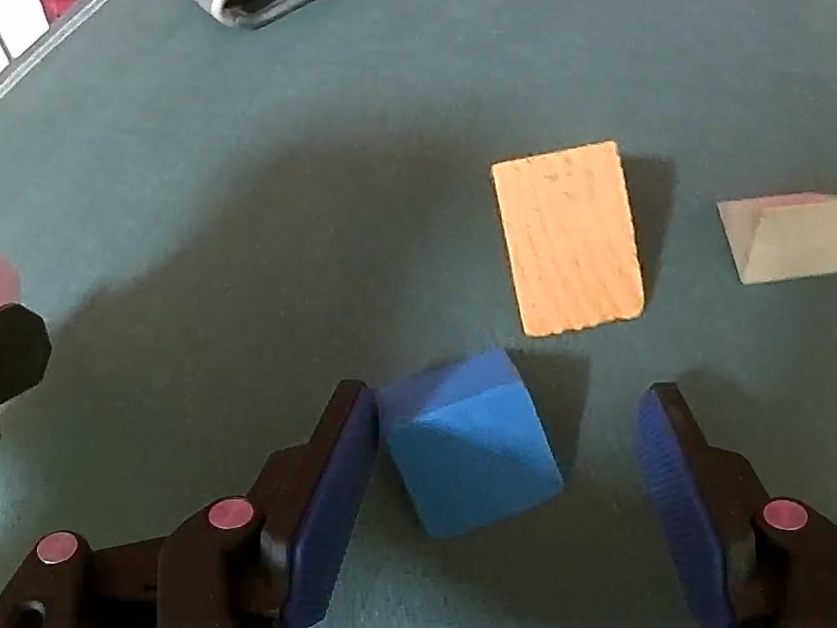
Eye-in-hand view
Input: Camera-to-blue block @ column 460, row 429 range? Report lengths in centimeters. A rough figure will do. Tell me briefly.
Output: Roughly 11 centimetres.
Input: Guess how far the brown wooden block @ column 565, row 204 is from the lens. Report lengths in centimeters. A rough figure will do. Tell me briefly.
Output: That's 14 centimetres.
Input: What's the overall length of the brown wooden block @ column 565, row 204? Report lengths in centimeters. A rough figure will do. Tell me briefly.
Output: I'd guess 4 centimetres.
